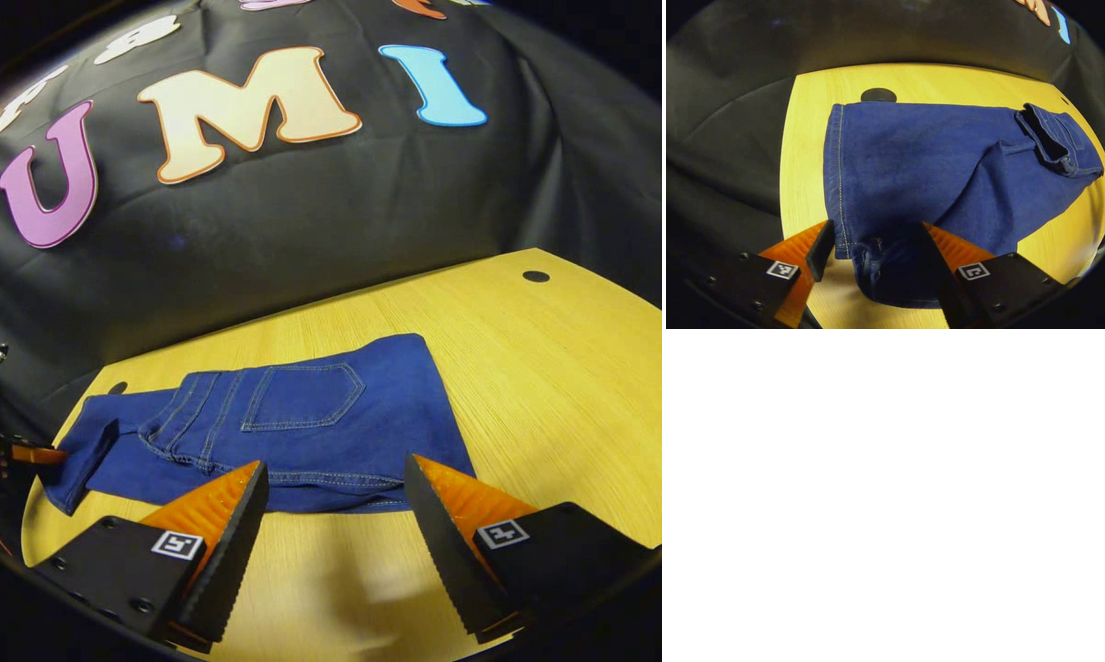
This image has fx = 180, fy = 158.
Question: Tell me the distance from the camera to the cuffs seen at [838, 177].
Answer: 17.2 centimeters.

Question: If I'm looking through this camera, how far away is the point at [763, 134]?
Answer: 27.7 centimeters.

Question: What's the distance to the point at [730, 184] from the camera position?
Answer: 25.5 centimeters.

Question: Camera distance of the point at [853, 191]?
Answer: 16.6 centimeters.

